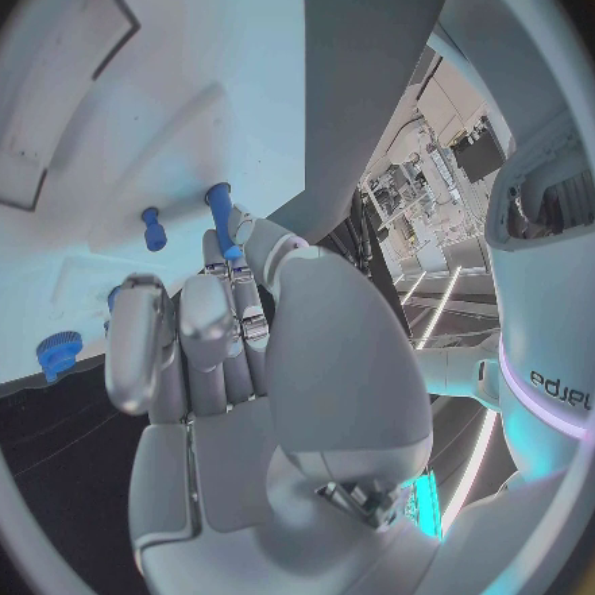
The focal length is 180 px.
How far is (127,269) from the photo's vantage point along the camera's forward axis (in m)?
0.110

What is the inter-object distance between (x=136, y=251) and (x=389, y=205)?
3624 mm

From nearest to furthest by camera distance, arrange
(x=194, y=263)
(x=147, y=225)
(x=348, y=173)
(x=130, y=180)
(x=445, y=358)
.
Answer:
1. (x=130, y=180)
2. (x=147, y=225)
3. (x=194, y=263)
4. (x=348, y=173)
5. (x=445, y=358)

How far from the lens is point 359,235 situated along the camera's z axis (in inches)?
25.62

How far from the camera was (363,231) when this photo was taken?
2.059 feet

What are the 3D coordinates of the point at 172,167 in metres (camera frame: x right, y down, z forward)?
(-0.069, -0.057, 0.076)

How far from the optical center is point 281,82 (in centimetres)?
7.6

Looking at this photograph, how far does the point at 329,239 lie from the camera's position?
2.196 ft

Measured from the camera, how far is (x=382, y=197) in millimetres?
2943

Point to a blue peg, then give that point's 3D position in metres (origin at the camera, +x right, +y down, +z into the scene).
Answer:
(220, 215), at (-0.051, -0.044, 0.111)

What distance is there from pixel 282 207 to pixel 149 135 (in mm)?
185

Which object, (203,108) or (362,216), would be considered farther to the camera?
(362,216)

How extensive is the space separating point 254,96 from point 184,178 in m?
0.057

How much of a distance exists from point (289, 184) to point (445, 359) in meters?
0.435

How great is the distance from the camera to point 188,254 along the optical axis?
16.6 cm

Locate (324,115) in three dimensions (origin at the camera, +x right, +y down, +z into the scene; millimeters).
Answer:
(24, -119, 121)

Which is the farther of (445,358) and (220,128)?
(445,358)

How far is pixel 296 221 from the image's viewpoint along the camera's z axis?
317 millimetres
